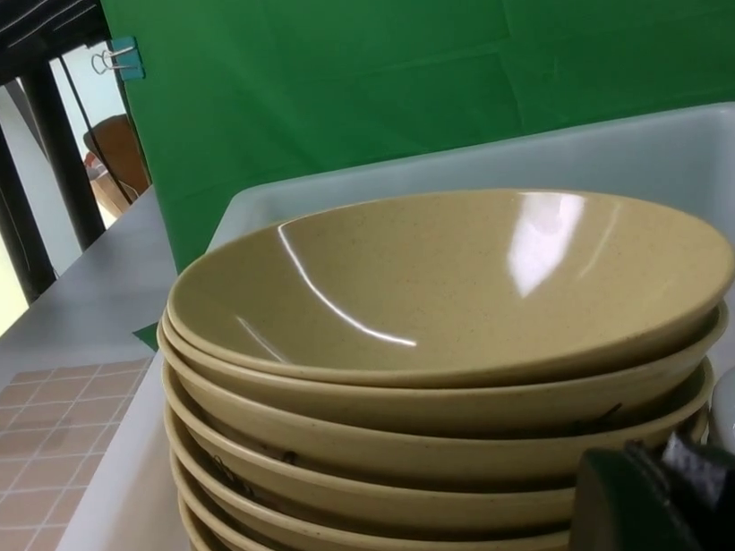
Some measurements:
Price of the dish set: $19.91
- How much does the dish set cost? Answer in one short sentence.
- The dish set costs $19.91.
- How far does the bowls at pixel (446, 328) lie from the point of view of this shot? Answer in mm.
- 399 millimetres
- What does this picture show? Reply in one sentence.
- A stack of glossy tan bowls stands in front of a pale plastic tub, with a bright green sheet behind it.
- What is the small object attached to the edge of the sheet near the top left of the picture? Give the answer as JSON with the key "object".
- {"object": "binder clip"}
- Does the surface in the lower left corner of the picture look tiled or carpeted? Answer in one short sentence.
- It looks tiled.
